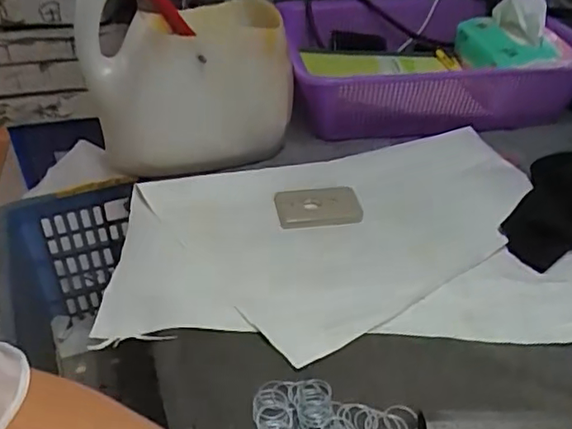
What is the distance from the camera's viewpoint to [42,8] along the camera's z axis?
1413 millimetres

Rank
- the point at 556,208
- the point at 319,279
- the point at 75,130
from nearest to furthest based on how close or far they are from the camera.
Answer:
1. the point at 319,279
2. the point at 556,208
3. the point at 75,130

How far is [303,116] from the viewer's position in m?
0.63

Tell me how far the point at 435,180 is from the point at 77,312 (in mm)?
600

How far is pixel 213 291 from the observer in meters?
0.47

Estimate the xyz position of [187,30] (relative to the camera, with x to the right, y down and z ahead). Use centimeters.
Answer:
(-8.7, -16.3, 52.3)

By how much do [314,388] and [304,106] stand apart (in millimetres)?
317

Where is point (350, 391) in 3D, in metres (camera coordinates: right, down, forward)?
(0.043, 0.117, 0.389)

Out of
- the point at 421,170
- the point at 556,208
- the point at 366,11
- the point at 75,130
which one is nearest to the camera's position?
the point at 556,208

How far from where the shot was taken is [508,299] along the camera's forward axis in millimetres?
461

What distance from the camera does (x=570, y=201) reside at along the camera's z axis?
521 mm

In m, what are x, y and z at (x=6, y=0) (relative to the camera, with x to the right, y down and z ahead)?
(-0.715, -0.547, 1.501)

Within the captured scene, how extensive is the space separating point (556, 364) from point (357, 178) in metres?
0.25

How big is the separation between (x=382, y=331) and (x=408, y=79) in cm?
28.6

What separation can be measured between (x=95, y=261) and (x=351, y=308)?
1.749 feet

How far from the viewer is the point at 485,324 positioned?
437mm

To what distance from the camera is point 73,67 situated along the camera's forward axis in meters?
1.45

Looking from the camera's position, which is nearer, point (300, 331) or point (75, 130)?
point (300, 331)

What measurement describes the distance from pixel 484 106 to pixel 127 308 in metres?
0.43

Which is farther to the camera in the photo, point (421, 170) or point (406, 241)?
point (421, 170)

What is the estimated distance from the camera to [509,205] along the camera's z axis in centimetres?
53.0

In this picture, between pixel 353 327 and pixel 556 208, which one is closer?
pixel 353 327

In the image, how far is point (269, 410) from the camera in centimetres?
37.8
